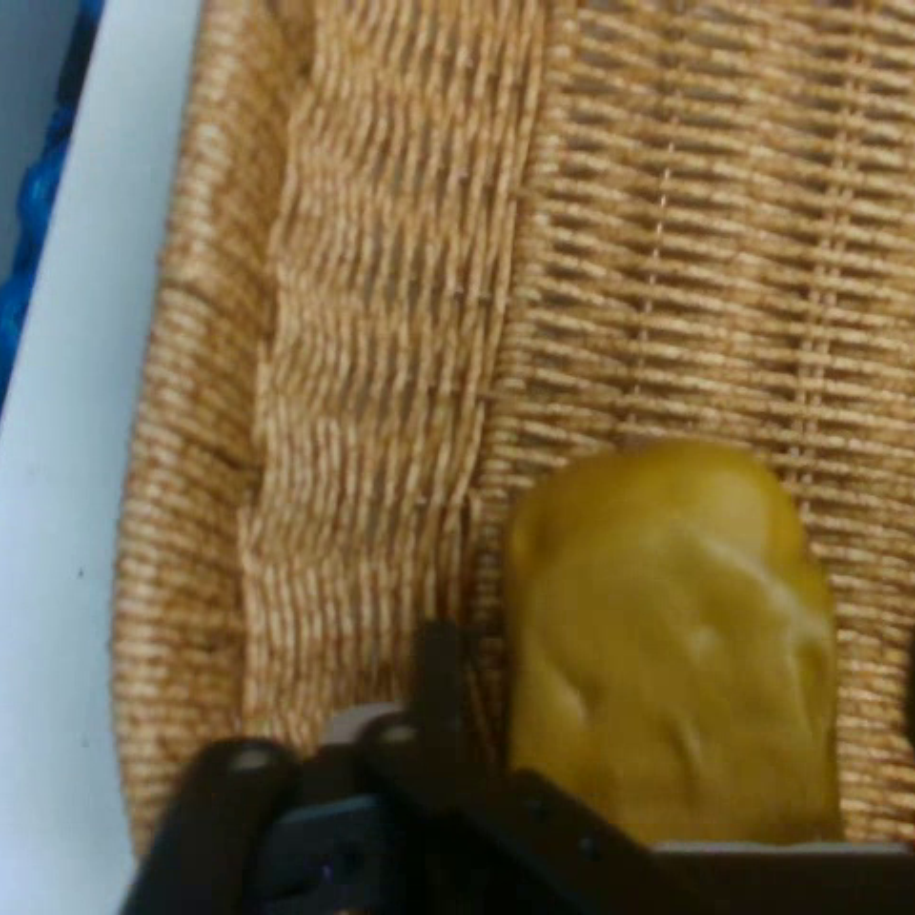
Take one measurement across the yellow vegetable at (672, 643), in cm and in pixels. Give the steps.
Real size ≈ 5.0 cm
Opposite edges: (513, 646), (833, 640)
Size in the image = √((833 - 513)² + (646 - 640)²) = 320 px
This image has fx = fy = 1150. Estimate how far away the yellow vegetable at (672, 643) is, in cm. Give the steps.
Distance from the camera = focal length × real size / size in the image = 1150 × 5.0 / 320 = 18.0 cm
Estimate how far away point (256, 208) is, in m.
0.215
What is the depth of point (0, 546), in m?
0.246
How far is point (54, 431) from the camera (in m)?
0.248
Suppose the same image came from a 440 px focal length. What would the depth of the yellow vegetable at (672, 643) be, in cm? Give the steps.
Distance from the camera = focal length × real size / size in the image = 440 × 5.0 / 320 = 6.9 cm
